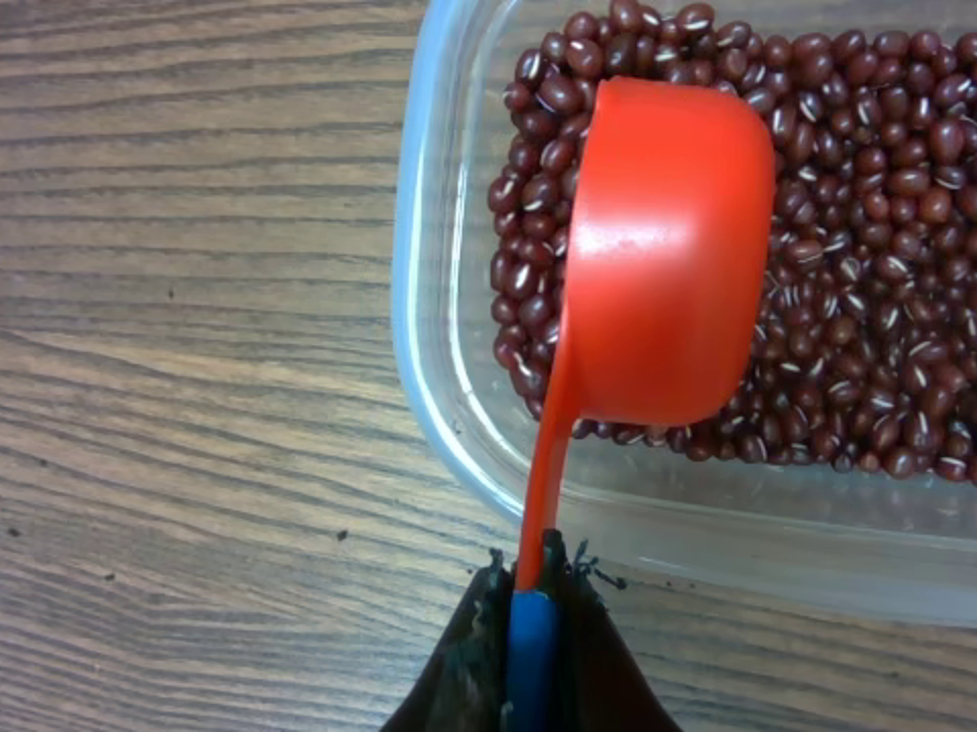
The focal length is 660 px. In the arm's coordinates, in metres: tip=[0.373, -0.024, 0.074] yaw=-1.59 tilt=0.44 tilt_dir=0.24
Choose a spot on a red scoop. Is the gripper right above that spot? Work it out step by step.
Red scoop: pixel (668, 245)
Spot straight below the gripper: (589, 495)
Gap right in the image ≈ 0.017 m
Gap up in the image ≈ 0.052 m
Image right, in the arm's axes = (cos(yaw), sin(yaw)) = (cos(-1.59), sin(-1.59)) = (-0.019, -1.000)
Image up, in the arm's axes = (-sin(yaw), cos(yaw)) = (1.000, -0.019)
Move = gap right × image right + gap up × image up = 0.017 × (-0.019, -1.000) + 0.052 × (1.000, -0.019) = (0.052, -0.018) m
Target = tip + move = (0.373, -0.024) + (0.052, -0.018) = (0.425, -0.042) m
Length of the move = √(0.052² + (-0.018)²) = 0.055 m
Lined up (within 0.02 m)? 0.055 ≥ 0.02, so no
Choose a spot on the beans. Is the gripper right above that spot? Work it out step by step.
Beans: pixel (923, 267)
Spot straight below the gripper: (589, 495)
Gap right in the image ≈ 0.075 m
Gap up in the image ≈ 0.056 m
Image right, in the arm's axes = (cos(yaw), sin(yaw)) = (cos(-1.59), sin(-1.59)) = (-0.019, -1.000)
Image up, in the arm's axes = (-sin(yaw), cos(yaw)) = (1.000, -0.019)
Move = gap right × image right + gap up × image up = 0.075 × (-0.019, -1.000) + 0.056 × (1.000, -0.019) = (0.055, -0.076) m
Target = tip + move = (0.373, -0.024) + (0.055, -0.076) = (0.428, -0.100) m
Length of the move = √(0.055² + (-0.076)²) = 0.094 m
Lined up (within 0.02 m)? 0.094 ≥ 0.02, so no
